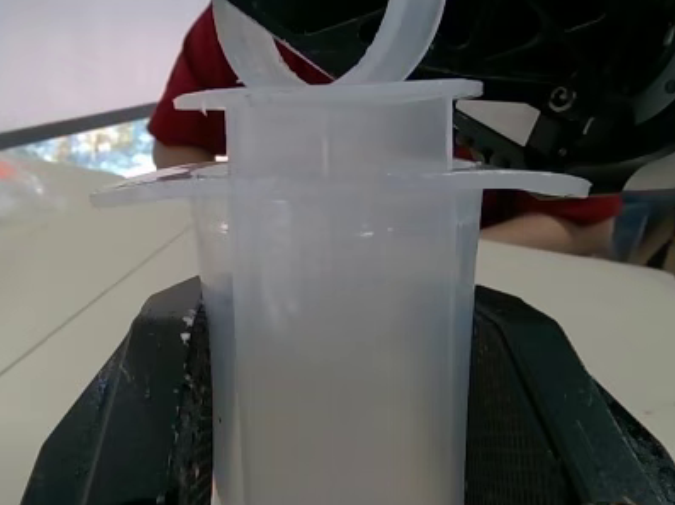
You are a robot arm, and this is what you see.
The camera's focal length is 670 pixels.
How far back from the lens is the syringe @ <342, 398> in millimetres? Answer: approx. 81mm
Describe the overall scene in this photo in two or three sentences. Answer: A translucent plastic syringe-like object with a flange and a ring at its top is held upright between two black gripper fingers. Behind it are a pale, light-coloured surface and dark mechanical-looking parts. Someone in a red top is partly visible in the background.
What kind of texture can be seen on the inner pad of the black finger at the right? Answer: It has a fine, grid-like ribbed texture.
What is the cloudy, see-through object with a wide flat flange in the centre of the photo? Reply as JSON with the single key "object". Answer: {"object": "plastic syringe"}
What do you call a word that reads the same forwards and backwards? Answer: A palindrome
